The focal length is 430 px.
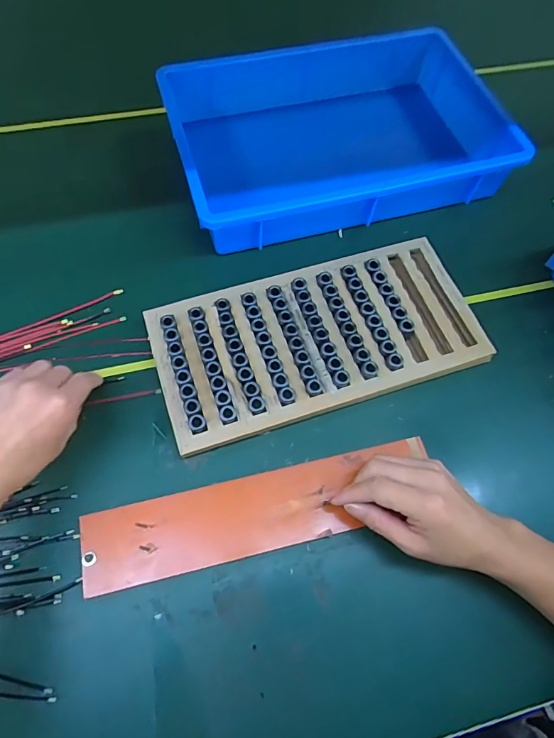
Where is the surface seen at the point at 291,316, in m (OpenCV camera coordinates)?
(0.016, -0.059, 0.484)

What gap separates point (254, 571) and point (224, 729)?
0.388 feet

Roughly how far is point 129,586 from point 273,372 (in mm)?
239

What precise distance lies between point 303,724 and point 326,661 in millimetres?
48

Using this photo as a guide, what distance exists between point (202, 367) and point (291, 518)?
0.180 meters

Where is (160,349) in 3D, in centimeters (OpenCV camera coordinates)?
(-12.5, -2.1, 46.8)

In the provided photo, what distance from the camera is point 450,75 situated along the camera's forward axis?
60.0cm

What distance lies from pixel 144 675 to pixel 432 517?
10.85 inches

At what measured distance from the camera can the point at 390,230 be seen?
1.916 ft

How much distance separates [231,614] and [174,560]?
70 millimetres

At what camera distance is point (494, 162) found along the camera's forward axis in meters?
0.520

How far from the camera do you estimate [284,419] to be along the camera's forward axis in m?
0.443

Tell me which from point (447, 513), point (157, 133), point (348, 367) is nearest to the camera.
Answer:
point (447, 513)

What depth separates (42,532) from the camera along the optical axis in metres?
0.408

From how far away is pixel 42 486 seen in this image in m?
0.425

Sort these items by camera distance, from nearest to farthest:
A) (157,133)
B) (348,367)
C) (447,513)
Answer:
(447,513), (348,367), (157,133)

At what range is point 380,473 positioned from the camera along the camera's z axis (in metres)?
0.383

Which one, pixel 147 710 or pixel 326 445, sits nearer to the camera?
pixel 147 710

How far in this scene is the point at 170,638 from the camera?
37.8cm

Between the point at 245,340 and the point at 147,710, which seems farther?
the point at 245,340

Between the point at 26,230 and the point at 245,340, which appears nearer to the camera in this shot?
the point at 245,340

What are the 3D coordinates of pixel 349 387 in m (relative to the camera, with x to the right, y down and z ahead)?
(0.077, 0.020, 0.458)

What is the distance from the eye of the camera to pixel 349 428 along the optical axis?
469 mm
